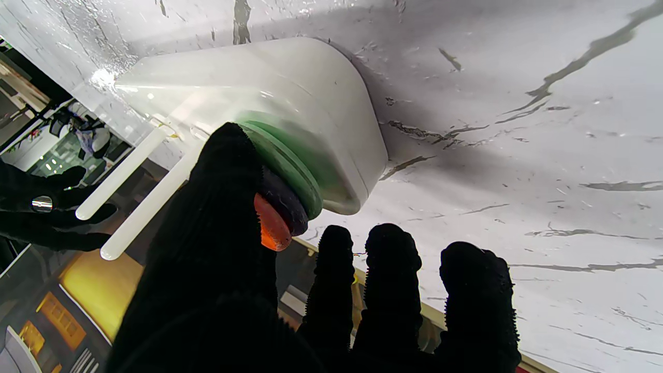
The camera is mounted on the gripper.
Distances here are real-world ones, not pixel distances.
- Checking: how far is the spot at pixel column 503, row 189 from the spot at pixel column 455, row 204?
- They're about 3.1 cm apart.
- What's the range from the camera to the spot at pixel column 503, row 189?
- The spot at pixel column 503, row 189 sits about 11.9 cm away.
- The spot at pixel column 455, row 204 vs the spot at pixel column 538, row 19: is the first one farther from the camera?
- yep
- how far away is the spot at pixel column 556, row 115 from the camera in this shot
- Estimated at 8.3 cm.
